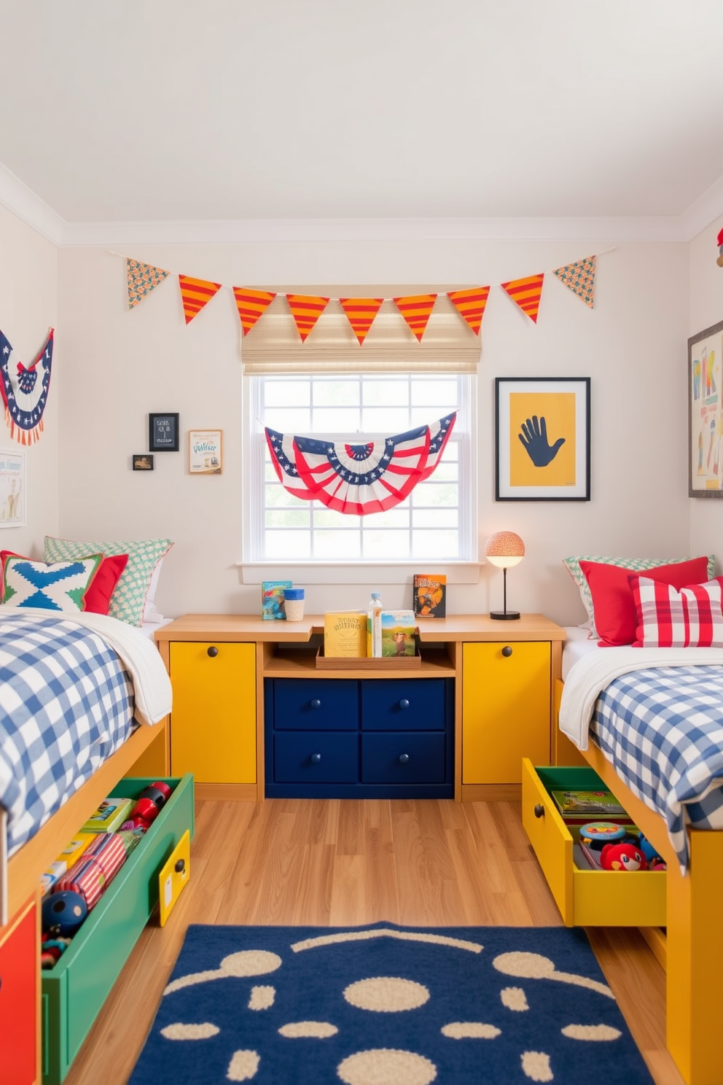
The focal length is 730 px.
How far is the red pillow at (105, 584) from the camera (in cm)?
289.5
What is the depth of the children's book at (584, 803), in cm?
243.0
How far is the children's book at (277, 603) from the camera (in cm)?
326.4
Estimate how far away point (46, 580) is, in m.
2.68
